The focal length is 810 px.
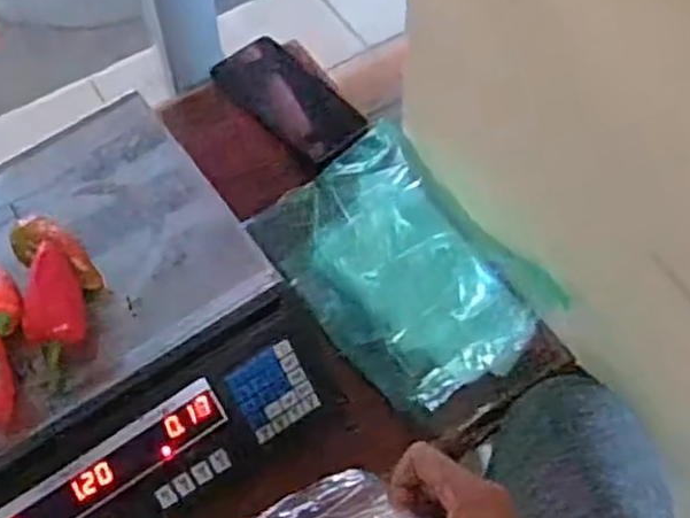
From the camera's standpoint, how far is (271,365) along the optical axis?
1.994ft

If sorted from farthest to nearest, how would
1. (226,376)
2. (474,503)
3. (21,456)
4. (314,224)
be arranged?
(314,224) > (226,376) > (21,456) > (474,503)

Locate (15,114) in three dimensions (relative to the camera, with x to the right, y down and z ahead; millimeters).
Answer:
(-522, -229, 1237)

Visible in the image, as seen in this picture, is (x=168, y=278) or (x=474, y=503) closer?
(x=474, y=503)

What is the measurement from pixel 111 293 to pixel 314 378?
18.1cm

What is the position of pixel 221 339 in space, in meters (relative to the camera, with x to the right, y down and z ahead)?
(-0.092, 0.060, 0.590)

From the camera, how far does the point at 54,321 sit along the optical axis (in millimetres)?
536

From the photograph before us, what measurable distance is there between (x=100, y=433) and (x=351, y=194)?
313 mm

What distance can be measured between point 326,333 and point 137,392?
0.575 ft

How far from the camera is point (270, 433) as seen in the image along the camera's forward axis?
24.18 inches

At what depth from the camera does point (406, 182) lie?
722 mm

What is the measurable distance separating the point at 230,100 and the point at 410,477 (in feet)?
1.548

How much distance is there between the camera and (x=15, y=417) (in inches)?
21.20

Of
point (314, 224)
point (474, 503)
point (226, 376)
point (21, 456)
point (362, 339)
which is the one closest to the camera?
point (474, 503)

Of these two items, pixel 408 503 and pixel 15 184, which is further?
pixel 15 184

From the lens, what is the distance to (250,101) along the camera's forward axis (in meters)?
0.828

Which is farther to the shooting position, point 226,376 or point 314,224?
point 314,224

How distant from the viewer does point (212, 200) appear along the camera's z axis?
62.7 cm

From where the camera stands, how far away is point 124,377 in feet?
1.879

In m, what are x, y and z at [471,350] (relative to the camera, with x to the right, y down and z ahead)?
(0.094, 0.070, 0.619)

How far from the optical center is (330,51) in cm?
129.6

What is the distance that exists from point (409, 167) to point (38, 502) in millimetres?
415

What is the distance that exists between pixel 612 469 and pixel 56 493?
1.284 ft
